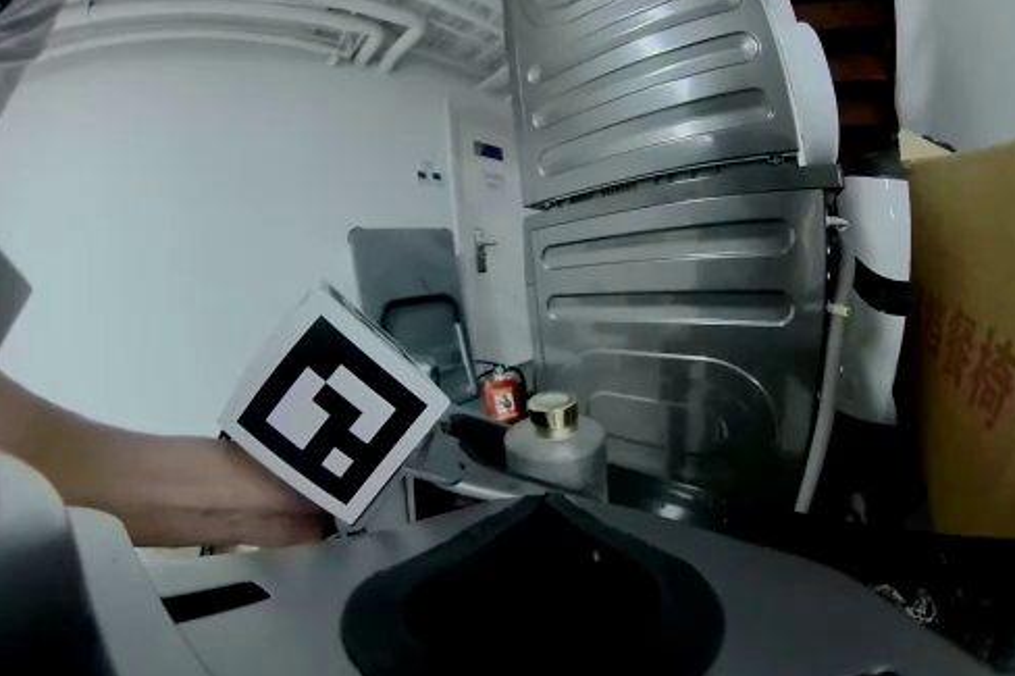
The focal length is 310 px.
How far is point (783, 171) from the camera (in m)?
0.302
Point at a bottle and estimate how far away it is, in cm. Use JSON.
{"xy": [558, 448], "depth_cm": 17.4}
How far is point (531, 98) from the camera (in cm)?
49.6
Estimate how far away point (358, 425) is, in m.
0.100
